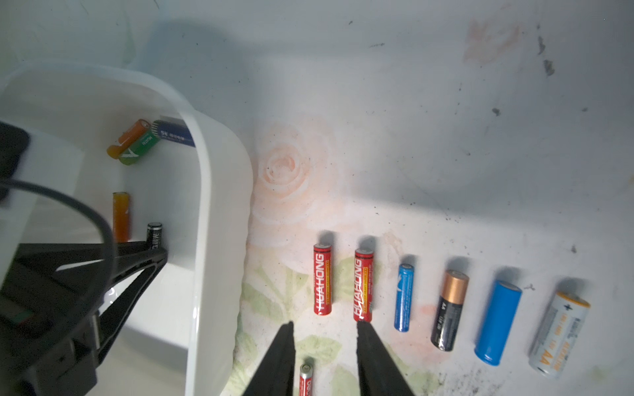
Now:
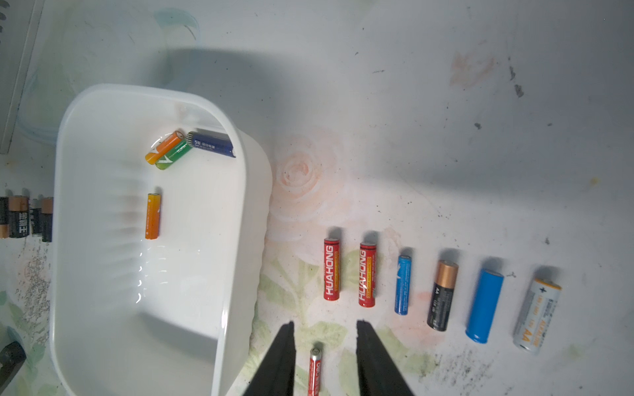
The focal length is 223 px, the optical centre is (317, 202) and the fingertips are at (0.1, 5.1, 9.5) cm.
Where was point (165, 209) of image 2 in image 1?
[133, 210]
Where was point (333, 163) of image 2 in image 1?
[324, 157]
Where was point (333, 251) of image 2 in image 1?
[324, 260]
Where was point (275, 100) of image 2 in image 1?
[254, 81]
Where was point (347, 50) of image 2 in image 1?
[340, 18]
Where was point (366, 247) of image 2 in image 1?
[362, 255]
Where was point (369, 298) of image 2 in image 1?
[365, 313]
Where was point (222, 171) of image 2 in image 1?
[193, 166]
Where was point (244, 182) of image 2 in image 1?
[210, 177]
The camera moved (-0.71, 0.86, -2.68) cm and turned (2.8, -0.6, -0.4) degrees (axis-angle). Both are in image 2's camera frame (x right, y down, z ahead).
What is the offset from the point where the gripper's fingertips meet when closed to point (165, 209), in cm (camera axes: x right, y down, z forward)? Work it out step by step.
Same point in image 1: (133, 210)
Lens distortion: small
Corrected for the turn = (133, 210) rotated by (-2.8, 0.6, 0.4) degrees = (136, 220)
Disparity in x = 136 - 165 = -29 px
Pixels from centre = 136 - 317 = -181 px
Depth = (focal length * move right - pixels from centre * move ahead) / disparity = (223 * (-0.71) - (-181) * (-2.68)) / (-29) = (-158.33 - 485.08) / (-29) = -643.41 / (-29) = 22.2 cm
Right of the camera = (x - centre x) * depth / focal length = (165 - 317) * 22.2 / 223 = -15.1 cm
Down from the camera = (y - centre y) * depth / focal length = (209 - 202) * 22.2 / 223 = 0.7 cm
From the fingertips = (right, down, depth) - fingertips = (-15.1, 0.7, 22.2) - (0.1, 5.1, 9.5) = (-15.2, -4.4, 12.7) cm
If I closed now, would that point be between the fingertips? no
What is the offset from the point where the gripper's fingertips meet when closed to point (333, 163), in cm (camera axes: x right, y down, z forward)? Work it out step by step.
Same point in image 1: (324, 157)
Lens distortion: small
Corrected for the turn = (324, 157) rotated by (-2.8, 0.6, 0.4) degrees = (327, 168)
Disparity in x = 327 - 333 = -6 px, too small to triangulate
Depth ≈ 18.9 cm
Right of the camera ≈ 1.4 cm
Down from the camera ≈ -3.1 cm
From the fingertips = (right, down, depth) - fingertips = (1.4, -3.1, 18.9) - (0.1, 5.1, 9.5) = (1.3, -8.2, 9.4) cm
If I closed now, would that point be between the fingertips? no
